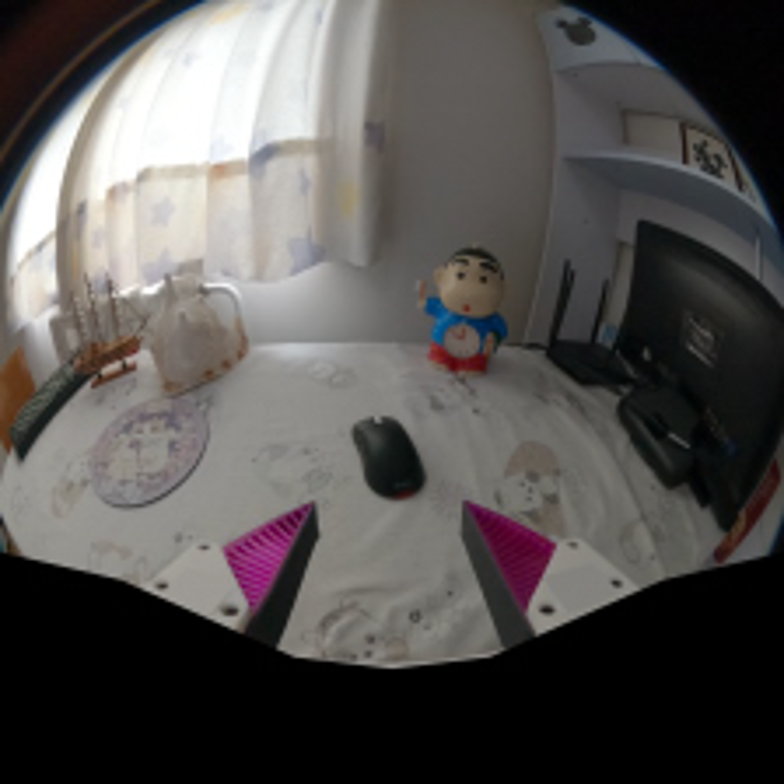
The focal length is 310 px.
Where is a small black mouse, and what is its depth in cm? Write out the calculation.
Location: (390, 460)
Endpoints: (365, 465), (415, 449)
Size in pixels = √((415 − 365)² + (465 − 449)²) = 52 px
Real size ≈ 5.9 cm
Depth = focal length × real size ÷ size in pixels = 310 × 5.9 ÷ 52 = 35.2 cm
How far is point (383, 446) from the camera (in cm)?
34.5
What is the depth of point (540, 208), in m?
0.662
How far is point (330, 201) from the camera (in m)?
0.626
